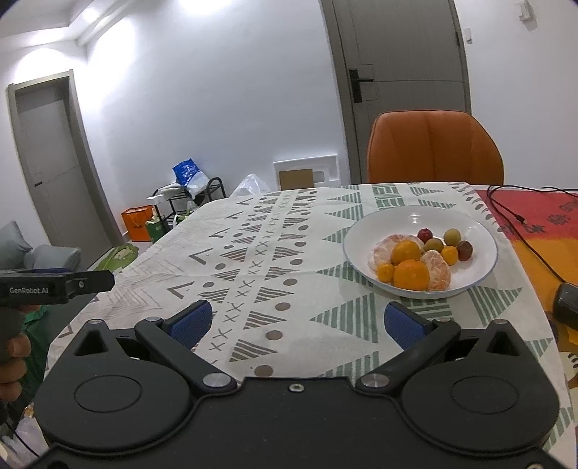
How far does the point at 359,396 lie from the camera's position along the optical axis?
0.05 meters

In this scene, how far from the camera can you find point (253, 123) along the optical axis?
5.922 ft

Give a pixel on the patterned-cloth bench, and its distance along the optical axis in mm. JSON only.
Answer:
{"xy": [275, 260], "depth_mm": 414}

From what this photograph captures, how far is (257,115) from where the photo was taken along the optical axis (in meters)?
1.77

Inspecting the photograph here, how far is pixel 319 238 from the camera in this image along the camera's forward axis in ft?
1.46

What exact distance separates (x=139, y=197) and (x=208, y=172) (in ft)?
3.06

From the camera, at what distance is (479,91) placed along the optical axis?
1.18 metres

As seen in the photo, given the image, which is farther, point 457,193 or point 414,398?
point 457,193

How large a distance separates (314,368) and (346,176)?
5.722ft

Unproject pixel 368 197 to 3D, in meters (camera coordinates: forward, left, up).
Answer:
(0.555, -0.152, 0.088)

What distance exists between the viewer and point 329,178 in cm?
186.3

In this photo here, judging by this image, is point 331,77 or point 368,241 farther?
point 331,77

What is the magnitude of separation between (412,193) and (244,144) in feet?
5.31

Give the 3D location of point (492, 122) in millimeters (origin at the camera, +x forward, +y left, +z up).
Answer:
(1123, -1109, 660)

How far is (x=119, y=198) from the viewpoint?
96.88 inches

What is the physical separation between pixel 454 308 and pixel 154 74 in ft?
8.09

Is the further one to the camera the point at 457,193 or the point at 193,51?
the point at 193,51

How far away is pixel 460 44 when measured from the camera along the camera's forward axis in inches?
45.50
